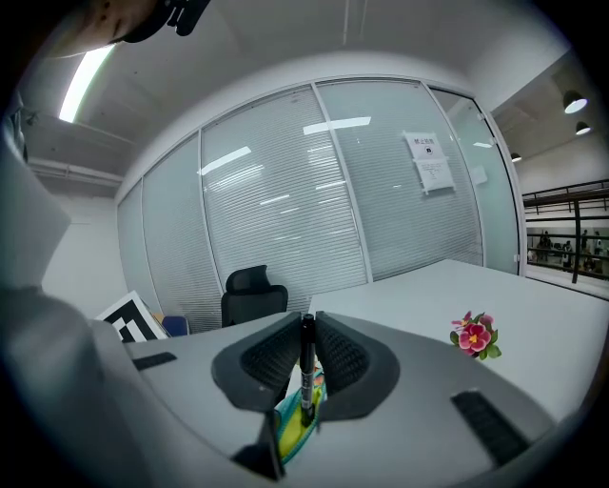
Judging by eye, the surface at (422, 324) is 0.368 m from the camera.
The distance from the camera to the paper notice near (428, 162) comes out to 0.774 m.
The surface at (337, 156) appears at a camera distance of 0.861 m.
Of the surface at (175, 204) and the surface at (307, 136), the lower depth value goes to the surface at (307, 136).
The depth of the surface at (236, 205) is 0.956 m.
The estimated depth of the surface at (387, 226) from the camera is 0.853 m.
